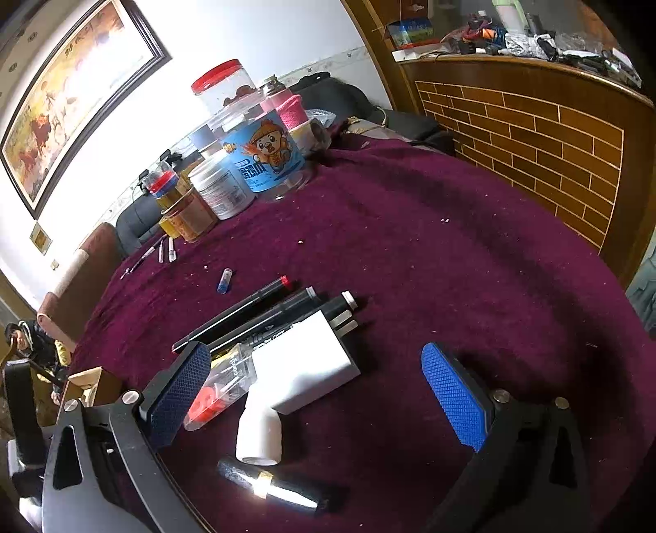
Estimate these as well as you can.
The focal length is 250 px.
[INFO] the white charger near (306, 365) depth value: 13.8 cm
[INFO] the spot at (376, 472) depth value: 9.9 cm
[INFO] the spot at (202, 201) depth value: 40.3 cm
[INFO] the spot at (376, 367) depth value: 14.4 cm
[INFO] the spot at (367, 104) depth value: 121.9 cm
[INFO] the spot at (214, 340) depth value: 22.0 cm
